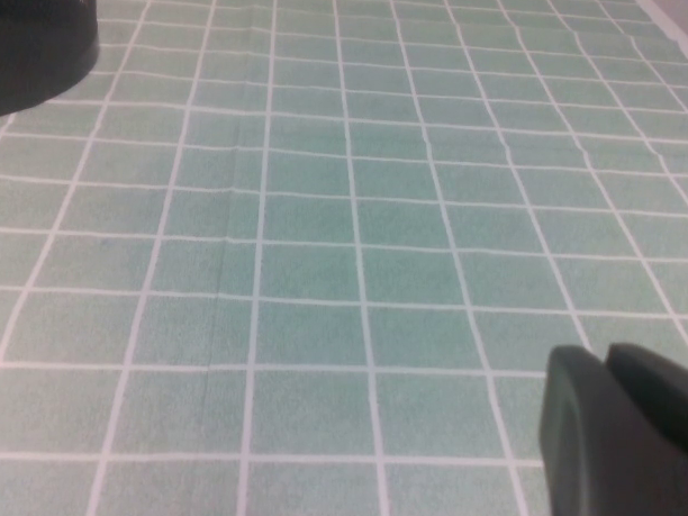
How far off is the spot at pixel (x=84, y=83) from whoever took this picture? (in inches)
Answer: 18.8 in.
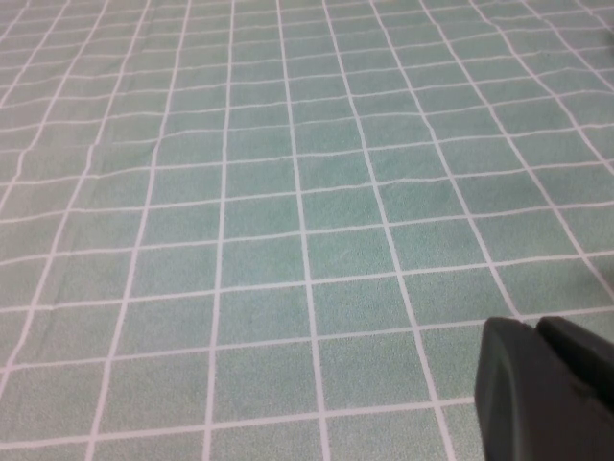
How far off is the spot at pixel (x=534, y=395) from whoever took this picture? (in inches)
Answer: 3.3 in.
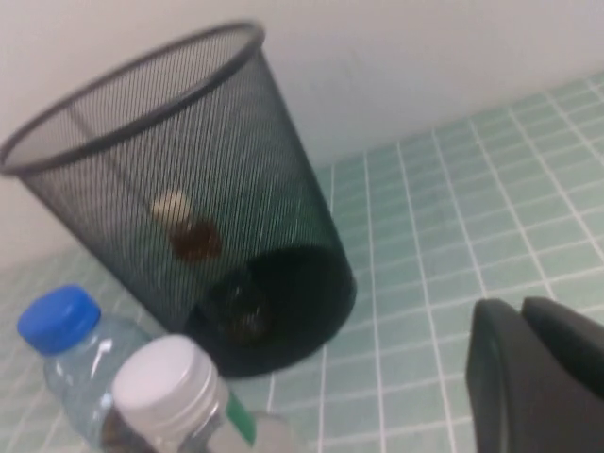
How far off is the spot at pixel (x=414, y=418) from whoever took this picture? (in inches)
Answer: 17.7 in.
